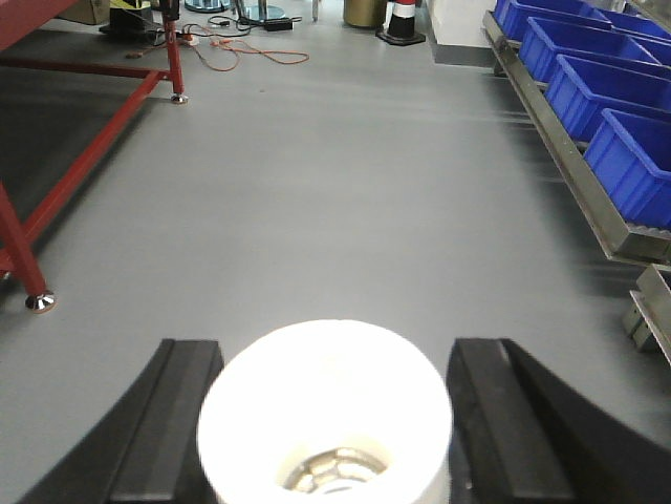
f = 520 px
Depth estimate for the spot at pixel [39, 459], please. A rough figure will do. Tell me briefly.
121 cm, roughly.
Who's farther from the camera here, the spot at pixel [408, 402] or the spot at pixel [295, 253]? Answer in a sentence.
My answer is the spot at pixel [295, 253].
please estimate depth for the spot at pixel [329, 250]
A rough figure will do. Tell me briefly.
About 180 cm.
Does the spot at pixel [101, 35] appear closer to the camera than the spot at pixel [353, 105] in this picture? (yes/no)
no
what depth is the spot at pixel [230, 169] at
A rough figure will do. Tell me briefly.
Close to 212 cm.
